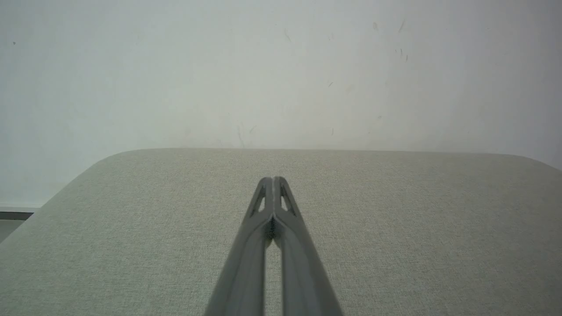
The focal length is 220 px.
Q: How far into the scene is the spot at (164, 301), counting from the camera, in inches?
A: Looks like 7.6 in.
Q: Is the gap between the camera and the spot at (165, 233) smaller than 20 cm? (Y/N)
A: N
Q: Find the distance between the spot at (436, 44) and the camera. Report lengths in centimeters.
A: About 49.7 cm.
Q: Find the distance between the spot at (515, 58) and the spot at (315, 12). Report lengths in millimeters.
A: It comes to 540 mm.
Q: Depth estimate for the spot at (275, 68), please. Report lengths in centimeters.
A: I'd say 52.1 cm.
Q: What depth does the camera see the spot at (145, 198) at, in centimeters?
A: Close to 31.6 cm.
